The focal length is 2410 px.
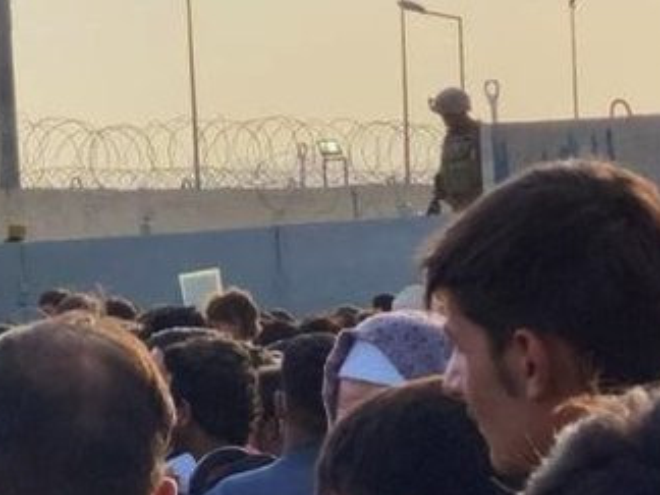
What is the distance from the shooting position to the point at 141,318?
10.3 meters

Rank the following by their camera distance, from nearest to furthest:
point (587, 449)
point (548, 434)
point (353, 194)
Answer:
point (587, 449) < point (548, 434) < point (353, 194)

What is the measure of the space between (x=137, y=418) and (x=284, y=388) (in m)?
2.65

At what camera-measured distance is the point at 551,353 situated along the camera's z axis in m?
3.16

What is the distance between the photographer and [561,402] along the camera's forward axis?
3.14 metres

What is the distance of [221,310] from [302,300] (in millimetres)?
13265

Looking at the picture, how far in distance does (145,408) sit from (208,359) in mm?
3310

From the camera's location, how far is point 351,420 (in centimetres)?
341

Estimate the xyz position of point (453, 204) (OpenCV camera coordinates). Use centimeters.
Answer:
(76, -27, 1514)

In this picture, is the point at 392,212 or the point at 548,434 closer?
the point at 548,434

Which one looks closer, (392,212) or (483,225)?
(483,225)

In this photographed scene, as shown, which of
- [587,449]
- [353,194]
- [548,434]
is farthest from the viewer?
[353,194]

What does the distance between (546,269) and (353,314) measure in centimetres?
686

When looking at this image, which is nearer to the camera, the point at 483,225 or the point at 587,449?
the point at 587,449

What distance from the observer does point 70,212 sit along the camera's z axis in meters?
29.5

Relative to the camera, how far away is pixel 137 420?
3211mm

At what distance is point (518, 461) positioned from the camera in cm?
313

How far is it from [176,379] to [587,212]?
3.47 metres

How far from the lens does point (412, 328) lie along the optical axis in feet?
16.6

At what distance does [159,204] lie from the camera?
3256cm

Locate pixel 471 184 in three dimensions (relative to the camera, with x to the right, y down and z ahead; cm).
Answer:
(84, -38, 1460)

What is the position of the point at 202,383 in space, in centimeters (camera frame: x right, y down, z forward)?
(-34, 37, 651)

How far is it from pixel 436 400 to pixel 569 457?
0.84 meters
